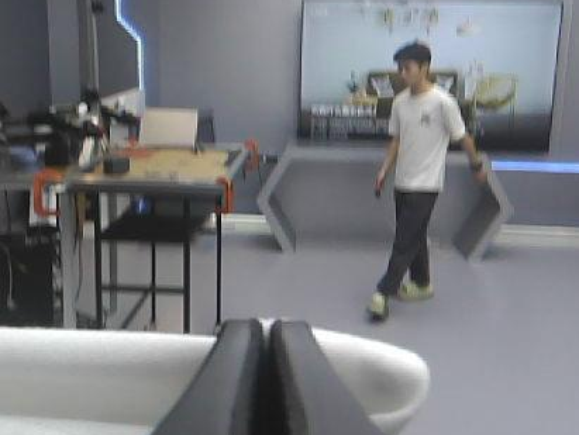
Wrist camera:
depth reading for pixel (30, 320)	246 centimeters
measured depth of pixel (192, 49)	397 centimeters
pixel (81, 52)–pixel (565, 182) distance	292 centimeters
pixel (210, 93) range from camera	401 centimeters
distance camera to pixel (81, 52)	403 centimeters
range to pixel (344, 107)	385 centimeters
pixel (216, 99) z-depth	401 centimeters
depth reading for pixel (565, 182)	412 centimeters
